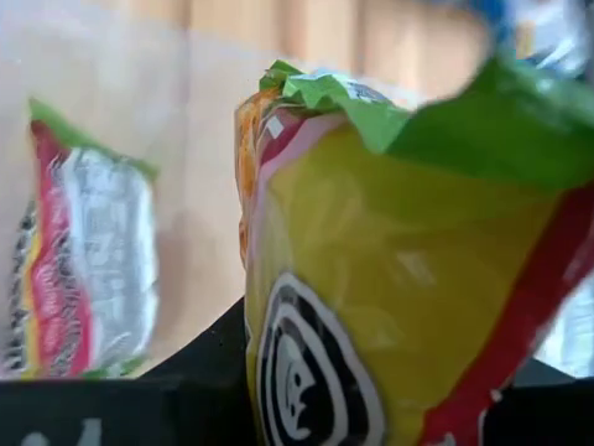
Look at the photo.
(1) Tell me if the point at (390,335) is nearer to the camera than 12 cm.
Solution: Yes.
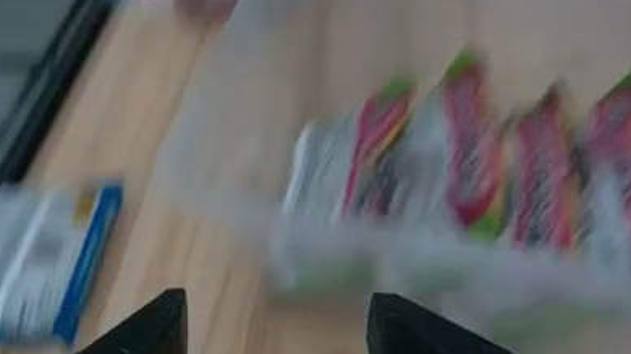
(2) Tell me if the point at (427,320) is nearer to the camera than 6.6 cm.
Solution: No.
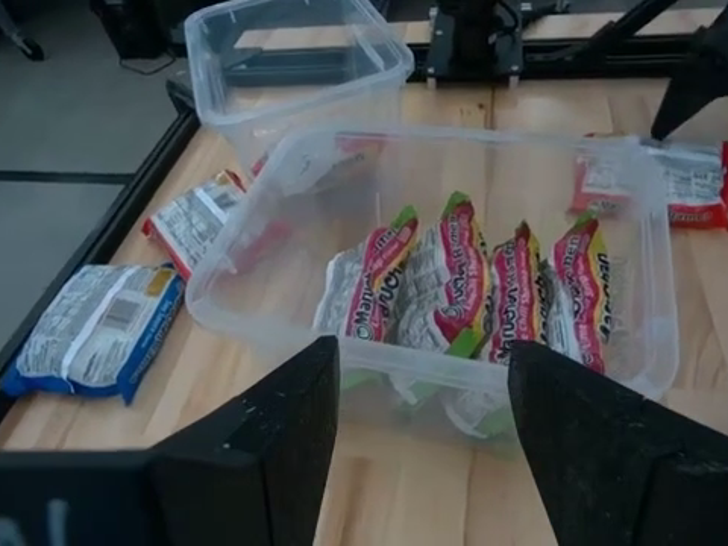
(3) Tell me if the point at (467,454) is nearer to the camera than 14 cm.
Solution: No.
